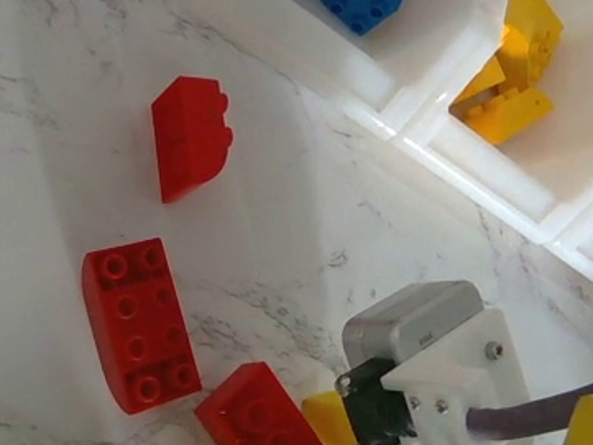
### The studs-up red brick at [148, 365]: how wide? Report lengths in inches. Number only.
1.4

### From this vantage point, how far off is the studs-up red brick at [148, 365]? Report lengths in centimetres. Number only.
24.8

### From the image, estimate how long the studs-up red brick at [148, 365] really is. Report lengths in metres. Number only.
0.062

